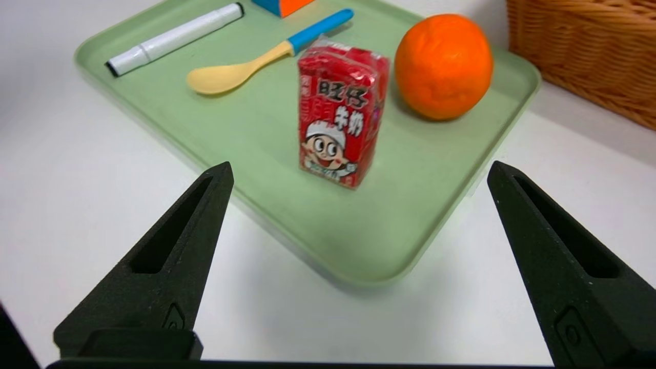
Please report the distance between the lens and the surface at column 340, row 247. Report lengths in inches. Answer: 8.7 inches
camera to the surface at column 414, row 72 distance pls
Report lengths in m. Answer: 0.240 meters
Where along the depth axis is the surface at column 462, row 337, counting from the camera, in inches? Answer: 7.5 inches
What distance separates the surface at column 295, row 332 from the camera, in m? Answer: 0.193 meters
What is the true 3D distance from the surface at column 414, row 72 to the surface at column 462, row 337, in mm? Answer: 177 millimeters
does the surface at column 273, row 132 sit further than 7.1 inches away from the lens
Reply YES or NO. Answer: YES
